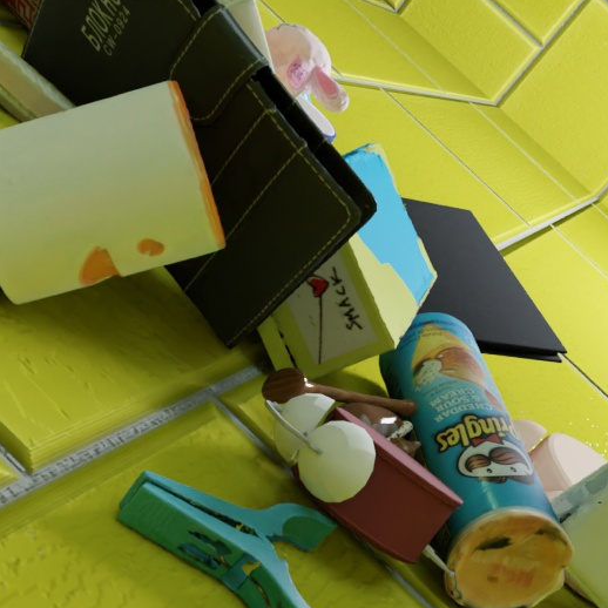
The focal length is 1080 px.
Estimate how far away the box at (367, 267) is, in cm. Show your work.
Opposite edges: (382, 149), (275, 369)
Physical span ≈ 16.6 cm
Span in pixels = √((382 − 275)² + (369 − 149)²) = 245 px
Depth = focal length × physical span / span in pixels = 1080 × 16.6 / 245 = 73.2 cm
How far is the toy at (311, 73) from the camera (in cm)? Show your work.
Opposite edges: (290, 23), (330, 112)
Physical span ≈ 7.9 cm
Span in pixels = √((330 − 290)² + (112 − 23)²) = 98 px
Depth = focal length × physical span / span in pixels = 1080 × 7.9 / 98 = 87.1 cm
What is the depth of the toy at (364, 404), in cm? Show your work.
Opposite edges: (263, 382), (417, 441)
Physical span ≈ 9.6 cm
Span in pixels = √((417 − 263)² + (441 − 382)²) = 165 px
Depth = focal length × physical span / span in pixels = 1080 × 9.6 / 165 = 62.8 cm
